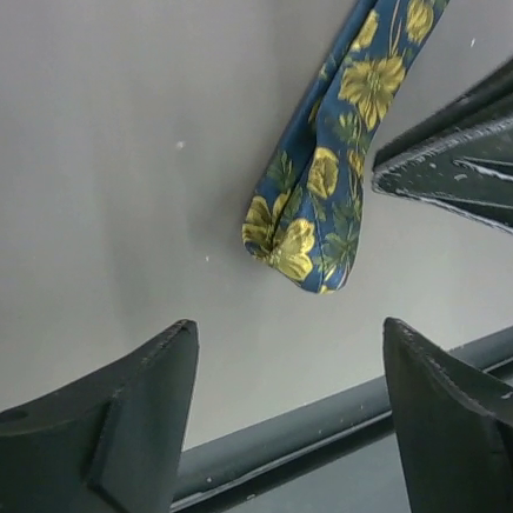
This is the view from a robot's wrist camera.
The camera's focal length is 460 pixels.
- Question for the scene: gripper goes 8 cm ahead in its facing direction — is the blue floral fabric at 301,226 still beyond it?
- No.
